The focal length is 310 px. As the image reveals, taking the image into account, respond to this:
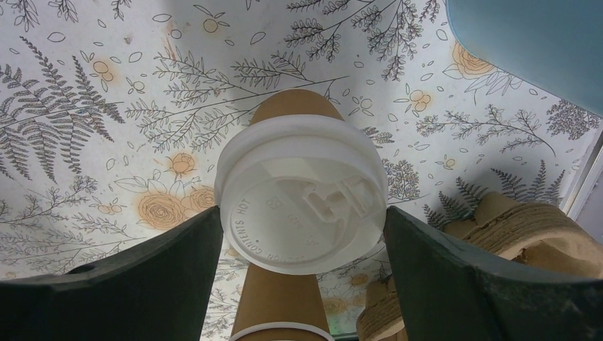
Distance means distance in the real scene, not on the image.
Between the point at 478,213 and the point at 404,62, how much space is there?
155 mm

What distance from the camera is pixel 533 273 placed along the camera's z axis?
0.226ft

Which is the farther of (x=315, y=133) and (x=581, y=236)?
(x=581, y=236)

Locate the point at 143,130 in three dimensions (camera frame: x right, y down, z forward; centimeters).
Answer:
(-11.9, -3.2, 22.5)

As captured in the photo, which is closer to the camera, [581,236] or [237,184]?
[237,184]

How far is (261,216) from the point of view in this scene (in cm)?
14.3

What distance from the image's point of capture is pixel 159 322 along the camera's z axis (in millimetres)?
85

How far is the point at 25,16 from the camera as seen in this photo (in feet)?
0.59

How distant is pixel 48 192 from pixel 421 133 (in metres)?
0.31

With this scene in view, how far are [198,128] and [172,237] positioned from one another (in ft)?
0.47

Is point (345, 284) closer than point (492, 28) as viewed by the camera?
No

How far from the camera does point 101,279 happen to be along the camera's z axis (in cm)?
6.4

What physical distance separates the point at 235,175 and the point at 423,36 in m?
0.16

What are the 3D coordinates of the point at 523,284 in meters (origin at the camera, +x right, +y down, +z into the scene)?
(0.039, 0.020, 0.054)

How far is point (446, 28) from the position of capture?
199 millimetres

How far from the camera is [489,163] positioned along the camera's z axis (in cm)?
26.2

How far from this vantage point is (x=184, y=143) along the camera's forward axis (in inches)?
9.17
